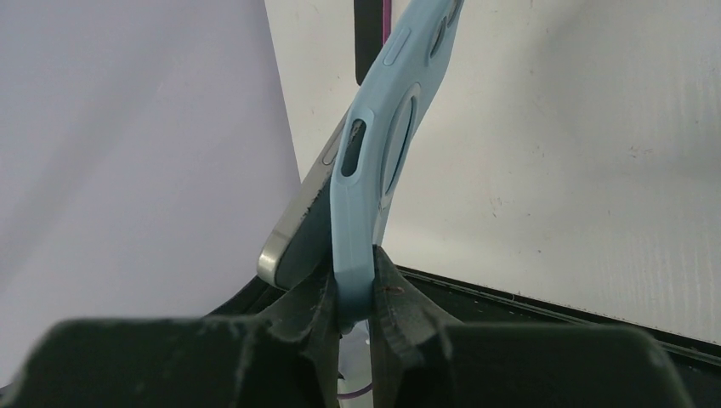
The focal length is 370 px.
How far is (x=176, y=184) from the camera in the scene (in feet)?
2.429

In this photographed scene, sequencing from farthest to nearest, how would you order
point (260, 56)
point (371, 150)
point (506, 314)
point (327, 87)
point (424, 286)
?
point (260, 56) > point (327, 87) > point (424, 286) > point (506, 314) > point (371, 150)

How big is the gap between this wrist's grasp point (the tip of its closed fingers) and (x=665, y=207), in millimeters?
177

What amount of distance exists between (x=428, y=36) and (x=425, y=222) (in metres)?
0.285

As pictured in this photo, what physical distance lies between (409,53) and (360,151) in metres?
0.044

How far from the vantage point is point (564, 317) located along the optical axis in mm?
273

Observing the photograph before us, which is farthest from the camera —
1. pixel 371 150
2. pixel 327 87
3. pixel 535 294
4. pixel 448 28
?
pixel 327 87

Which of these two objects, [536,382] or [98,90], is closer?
[536,382]

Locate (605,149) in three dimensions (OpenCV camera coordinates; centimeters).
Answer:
(14.9, -3.5, 22.2)

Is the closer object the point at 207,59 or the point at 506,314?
the point at 506,314

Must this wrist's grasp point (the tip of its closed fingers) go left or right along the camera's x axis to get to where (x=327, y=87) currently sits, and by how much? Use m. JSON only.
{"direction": "left", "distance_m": 0.051}

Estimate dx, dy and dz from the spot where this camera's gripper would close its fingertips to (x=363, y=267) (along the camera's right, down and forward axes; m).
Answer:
(0.002, 0.000, -0.043)

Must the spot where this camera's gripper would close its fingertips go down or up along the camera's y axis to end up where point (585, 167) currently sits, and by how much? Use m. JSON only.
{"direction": "up", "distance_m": 0.043}

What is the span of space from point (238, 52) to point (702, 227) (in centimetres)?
82.6

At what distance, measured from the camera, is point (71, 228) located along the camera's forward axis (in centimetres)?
66.5

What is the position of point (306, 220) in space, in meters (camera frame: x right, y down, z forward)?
(-0.018, 0.004, 0.118)

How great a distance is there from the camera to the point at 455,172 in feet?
1.143

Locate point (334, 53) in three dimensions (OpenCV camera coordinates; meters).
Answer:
(-0.039, -0.223, 0.528)

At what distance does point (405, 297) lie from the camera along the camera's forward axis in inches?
3.56

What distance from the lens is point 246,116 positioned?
800mm

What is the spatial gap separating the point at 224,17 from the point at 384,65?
2.633 ft

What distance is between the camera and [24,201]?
25.01 inches

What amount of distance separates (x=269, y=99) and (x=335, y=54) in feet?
1.120

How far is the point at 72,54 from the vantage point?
2.183ft

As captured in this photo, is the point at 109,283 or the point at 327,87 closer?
the point at 327,87

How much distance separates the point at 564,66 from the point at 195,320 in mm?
268

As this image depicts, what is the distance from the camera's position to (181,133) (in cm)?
74.4
